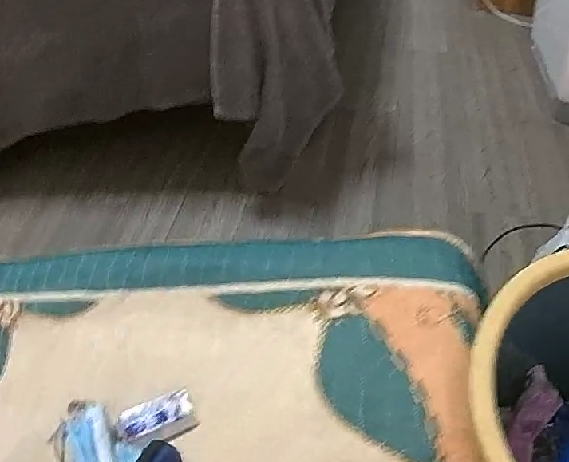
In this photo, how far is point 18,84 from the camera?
2.773 feet

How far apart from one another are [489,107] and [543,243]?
0.401 meters

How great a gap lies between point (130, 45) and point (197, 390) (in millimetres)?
614

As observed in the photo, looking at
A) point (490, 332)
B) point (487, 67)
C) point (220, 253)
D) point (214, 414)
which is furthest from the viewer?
point (487, 67)

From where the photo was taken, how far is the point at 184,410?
1.087ft

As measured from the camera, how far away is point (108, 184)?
3.100ft

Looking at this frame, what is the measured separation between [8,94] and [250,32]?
1.779ft

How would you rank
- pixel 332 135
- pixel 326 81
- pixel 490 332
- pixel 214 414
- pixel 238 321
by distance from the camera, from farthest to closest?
pixel 332 135
pixel 326 81
pixel 238 321
pixel 214 414
pixel 490 332

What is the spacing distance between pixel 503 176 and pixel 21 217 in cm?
94.9

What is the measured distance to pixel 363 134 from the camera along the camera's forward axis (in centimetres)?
93.6

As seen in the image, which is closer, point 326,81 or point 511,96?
point 326,81

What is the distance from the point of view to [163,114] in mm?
1095

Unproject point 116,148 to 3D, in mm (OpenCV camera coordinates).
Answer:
(-373, -189, 1031)

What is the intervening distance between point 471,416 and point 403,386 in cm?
5.9

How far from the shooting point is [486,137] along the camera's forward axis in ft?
2.918

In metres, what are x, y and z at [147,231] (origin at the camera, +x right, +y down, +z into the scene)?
(-0.238, -0.006, 0.831)

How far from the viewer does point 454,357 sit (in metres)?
0.326

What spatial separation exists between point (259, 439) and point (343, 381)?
72mm

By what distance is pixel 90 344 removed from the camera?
39.4 centimetres

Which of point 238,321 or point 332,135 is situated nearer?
point 238,321

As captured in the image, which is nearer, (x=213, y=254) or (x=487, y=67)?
(x=213, y=254)

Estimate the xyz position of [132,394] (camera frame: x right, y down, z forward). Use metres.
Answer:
(-0.123, 0.122, 0.358)

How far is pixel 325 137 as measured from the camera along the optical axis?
3.084 feet
